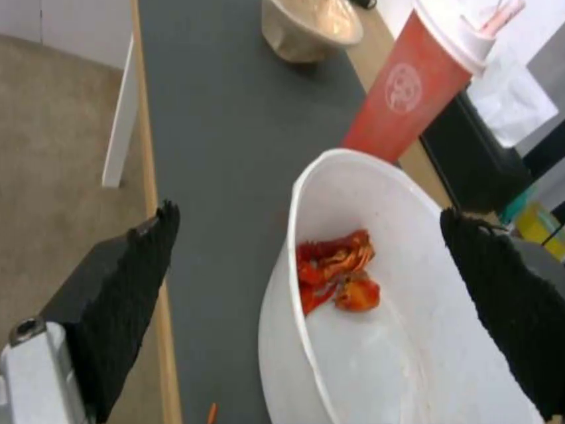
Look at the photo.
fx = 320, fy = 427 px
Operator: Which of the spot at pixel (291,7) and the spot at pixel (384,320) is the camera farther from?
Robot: The spot at pixel (291,7) sits farther back.
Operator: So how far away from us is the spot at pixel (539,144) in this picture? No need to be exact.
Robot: The spot at pixel (539,144) sits about 703 millimeters away.
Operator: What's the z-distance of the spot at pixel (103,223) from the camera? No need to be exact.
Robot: Its depth is about 1043 millimeters.
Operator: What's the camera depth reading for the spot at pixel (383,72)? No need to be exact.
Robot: Looks like 348 millimeters.
